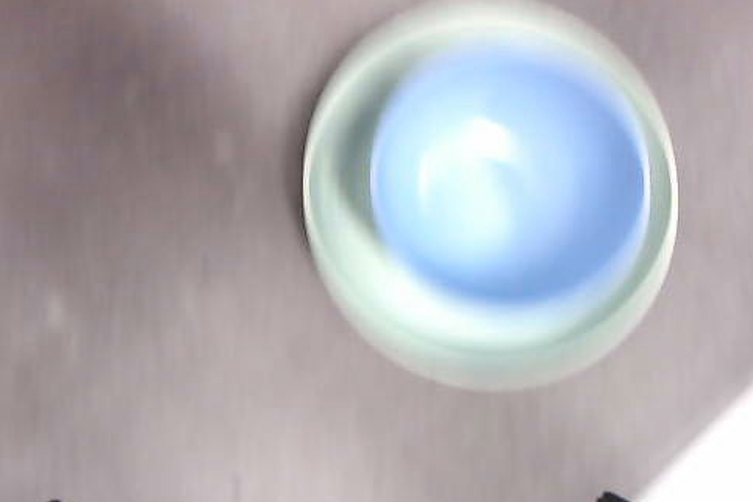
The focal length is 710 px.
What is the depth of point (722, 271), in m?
0.407
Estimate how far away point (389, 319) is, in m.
0.382
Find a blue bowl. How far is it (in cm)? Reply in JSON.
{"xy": [513, 169], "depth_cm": 39.2}
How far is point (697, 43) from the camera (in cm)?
41.1
